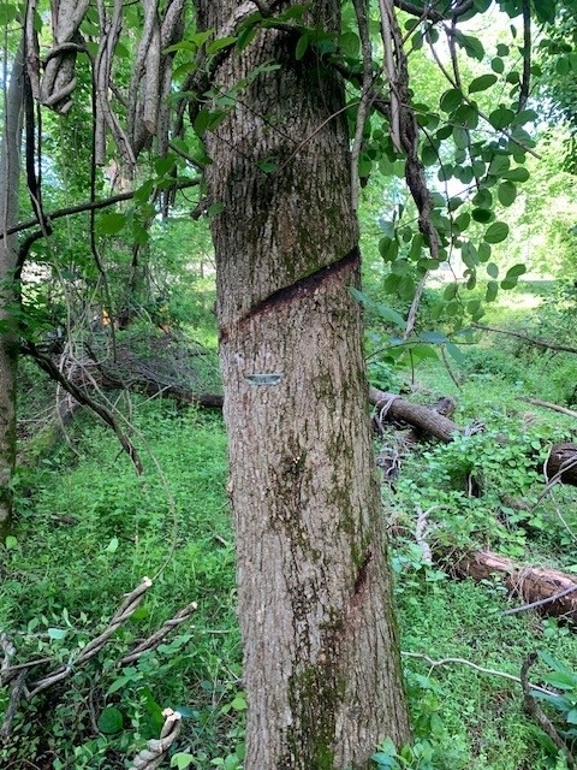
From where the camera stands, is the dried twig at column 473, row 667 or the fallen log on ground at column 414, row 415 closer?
dried twig
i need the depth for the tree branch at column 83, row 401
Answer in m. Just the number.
2.50
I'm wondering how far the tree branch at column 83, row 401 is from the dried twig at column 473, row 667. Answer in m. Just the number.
1.69
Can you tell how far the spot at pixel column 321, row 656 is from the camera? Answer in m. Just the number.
1.37
